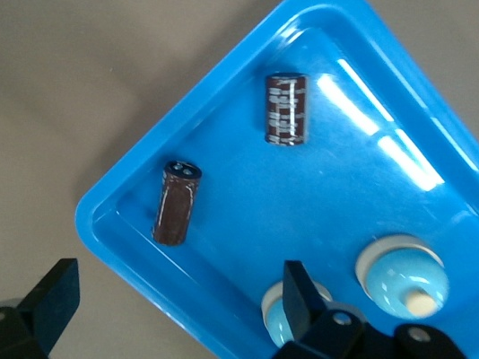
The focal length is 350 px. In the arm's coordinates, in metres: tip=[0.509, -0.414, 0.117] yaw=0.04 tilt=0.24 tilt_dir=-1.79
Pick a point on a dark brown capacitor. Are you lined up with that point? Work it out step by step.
Dark brown capacitor: pixel (180, 179)
Where the gripper would land: (196, 191)
Gap right in the image ≈ -0.011 m
Gap up in the image ≈ 0.011 m
Image right, in the arm's axes = (cos(yaw), sin(yaw)) = (cos(0.04), sin(0.04)) = (0.999, 0.040)
Image up, in the arm's axes = (-sin(yaw), cos(yaw)) = (-0.040, 0.999)
Move = gap right × image right + gap up × image up = -0.011 × (0.999, 0.040) + 0.011 × (-0.040, 0.999) = (-0.011, 0.011) m
Goal = tip + move = (0.509, -0.414) + (-0.011, 0.011) = (0.498, -0.403) m
Distance to move = √((-0.011)² + 0.011²) = 0.016 m
Lined up (within 0.02 m)? 0.016 < 0.02, so yes
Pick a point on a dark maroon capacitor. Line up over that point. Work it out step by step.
Dark maroon capacitor: pixel (284, 87)
Where the gripper would land: (196, 191)
Gap right in the image ≈ 0.059 m
Gap up in the image ≈ 0.076 m
Image right, in the arm's axes = (cos(yaw), sin(yaw)) = (cos(0.04), sin(0.04)) = (0.999, 0.040)
Image up, in the arm's axes = (-sin(yaw), cos(yaw)) = (-0.040, 0.999)
Move = gap right × image right + gap up × image up = 0.059 × (0.999, 0.040) + 0.076 × (-0.040, 0.999) = (0.056, 0.078) m
Goal = tip + move = (0.509, -0.414) + (0.056, 0.078) = (0.565, -0.336) m
Distance to move = √(0.056² + 0.078²) = 0.096 m
Lined up already (within 0.02 m)? 0.096 ≥ 0.02, so no
